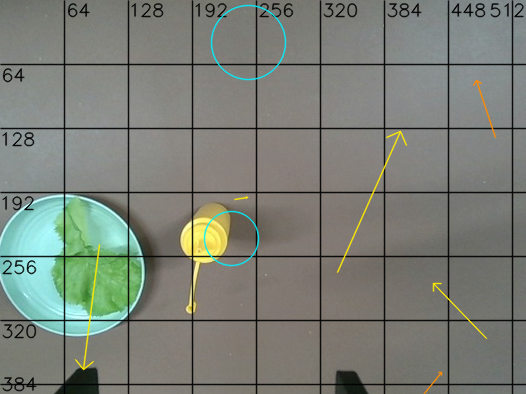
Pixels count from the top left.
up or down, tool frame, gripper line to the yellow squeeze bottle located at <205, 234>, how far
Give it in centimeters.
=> Up by 3.1 cm
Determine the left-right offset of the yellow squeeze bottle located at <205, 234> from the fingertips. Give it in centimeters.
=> Left by 2.9 cm
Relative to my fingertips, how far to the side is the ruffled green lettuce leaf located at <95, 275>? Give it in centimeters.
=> Left by 19.4 cm
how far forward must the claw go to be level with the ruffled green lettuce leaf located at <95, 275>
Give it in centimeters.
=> 38.7 cm
